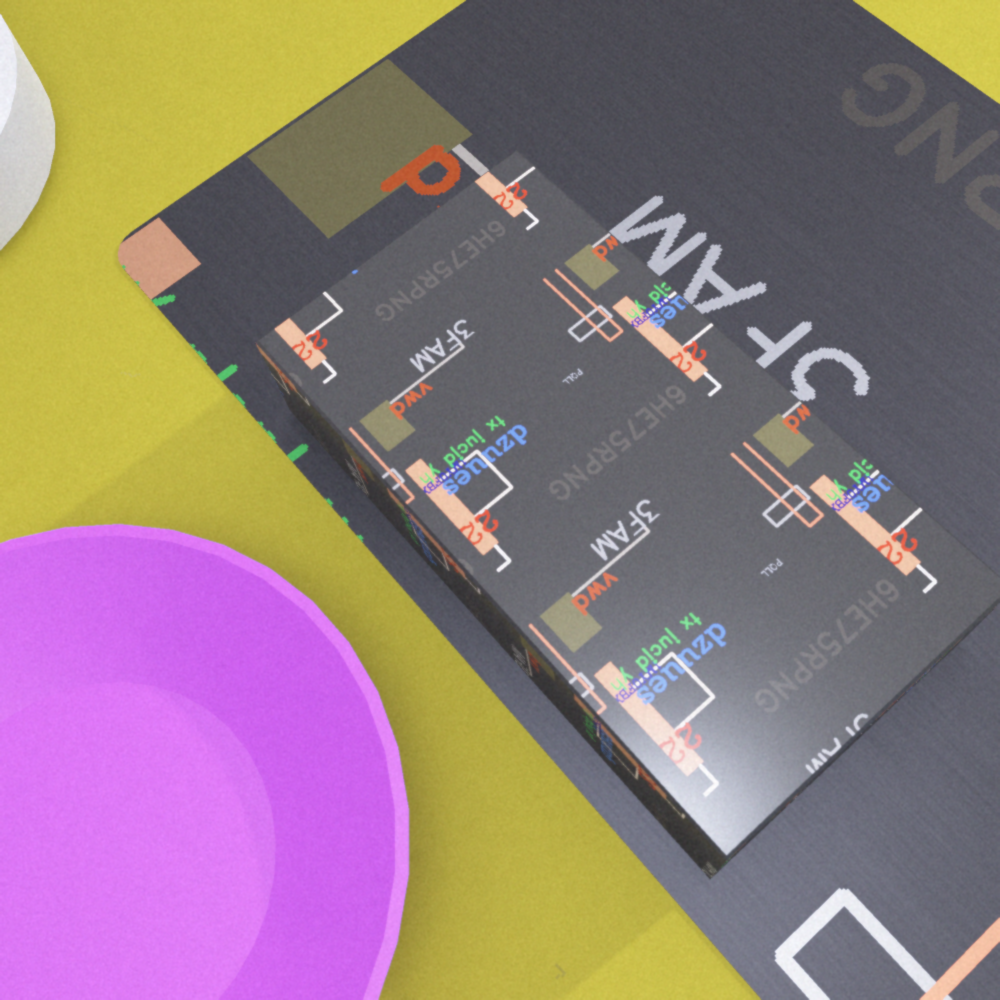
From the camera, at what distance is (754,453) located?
0.891 feet

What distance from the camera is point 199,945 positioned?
0.272 meters

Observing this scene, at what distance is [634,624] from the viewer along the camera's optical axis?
0.257m

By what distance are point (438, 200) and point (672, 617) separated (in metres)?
0.163

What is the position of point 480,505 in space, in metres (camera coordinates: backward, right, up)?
(-0.272, -0.005, -0.001)

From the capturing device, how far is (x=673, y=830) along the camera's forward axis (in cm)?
26.7

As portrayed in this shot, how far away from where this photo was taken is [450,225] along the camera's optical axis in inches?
11.97

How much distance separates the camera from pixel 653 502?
0.882 ft

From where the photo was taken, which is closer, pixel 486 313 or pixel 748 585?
pixel 748 585

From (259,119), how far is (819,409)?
7.83 inches

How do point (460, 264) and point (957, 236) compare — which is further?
point (957, 236)

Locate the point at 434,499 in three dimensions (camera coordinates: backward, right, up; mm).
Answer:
(-273, -15, 0)

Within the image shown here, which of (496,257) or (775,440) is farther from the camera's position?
(496,257)

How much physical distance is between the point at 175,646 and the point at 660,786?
0.129 m

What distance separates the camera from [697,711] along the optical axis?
24.9 centimetres

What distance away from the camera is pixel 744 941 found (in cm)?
26.6

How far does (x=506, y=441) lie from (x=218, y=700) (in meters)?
0.098
